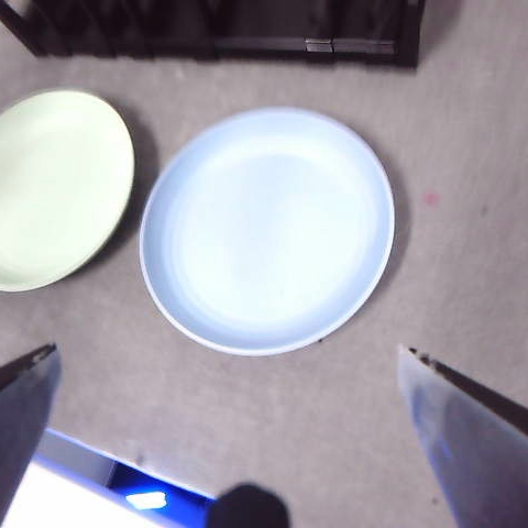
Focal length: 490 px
Determine the axial distance between the fingertips and the green plate at pixel (41, 187). [cm] Roughly is fine. 36 cm
Please report the distance between the fingertips and the blue plate at pixel (268, 228). [cm] Roughly is fine. 27 cm
The gripper must shift which way to line up with the green plate at pixel (41, 187), left or right? Left
